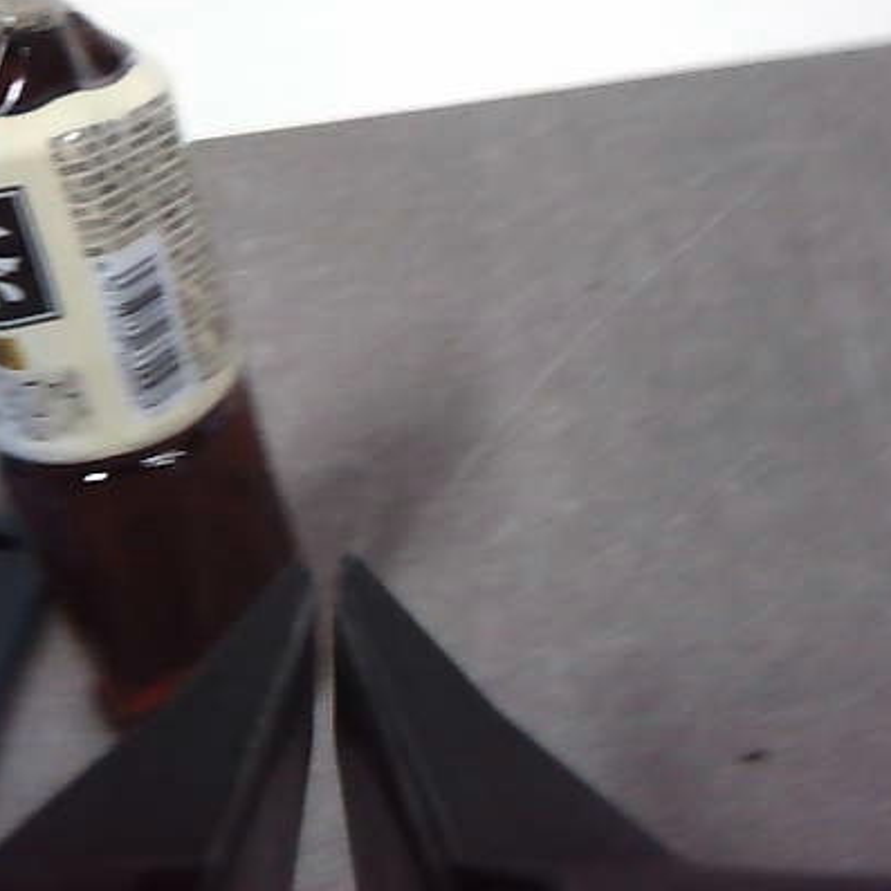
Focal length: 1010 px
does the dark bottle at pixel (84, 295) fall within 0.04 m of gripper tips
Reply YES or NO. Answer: NO
